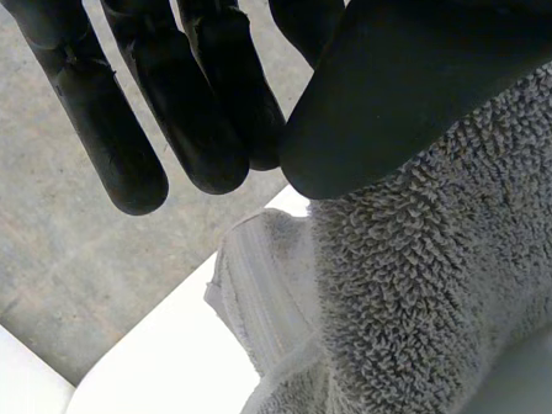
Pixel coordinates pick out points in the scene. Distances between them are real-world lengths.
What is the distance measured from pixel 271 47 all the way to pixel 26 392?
1.751 ft

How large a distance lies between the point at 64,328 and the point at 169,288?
15.2cm

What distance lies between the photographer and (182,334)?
507mm

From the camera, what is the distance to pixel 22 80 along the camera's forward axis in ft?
1.993

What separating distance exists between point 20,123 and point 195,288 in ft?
1.015

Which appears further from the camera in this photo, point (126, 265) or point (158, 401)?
point (126, 265)

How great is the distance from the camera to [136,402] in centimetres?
45.3

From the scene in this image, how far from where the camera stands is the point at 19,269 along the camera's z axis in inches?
25.35

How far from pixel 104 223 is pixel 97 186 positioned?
5.1 cm

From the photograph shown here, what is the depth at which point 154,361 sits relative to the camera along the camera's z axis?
0.504 m

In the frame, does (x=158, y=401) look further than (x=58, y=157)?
No

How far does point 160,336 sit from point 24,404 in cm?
17.7

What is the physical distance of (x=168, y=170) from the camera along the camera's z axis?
0.658 m

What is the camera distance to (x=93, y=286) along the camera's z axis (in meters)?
0.665

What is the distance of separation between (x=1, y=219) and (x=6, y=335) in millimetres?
151

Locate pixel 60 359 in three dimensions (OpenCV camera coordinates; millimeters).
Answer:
(-299, 212, 671)

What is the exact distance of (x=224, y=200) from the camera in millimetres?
678

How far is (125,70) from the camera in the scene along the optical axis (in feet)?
2.050

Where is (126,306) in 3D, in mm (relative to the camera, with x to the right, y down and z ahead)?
(-209, 139, 678)

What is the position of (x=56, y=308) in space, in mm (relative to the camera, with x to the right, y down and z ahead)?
(-301, 139, 661)
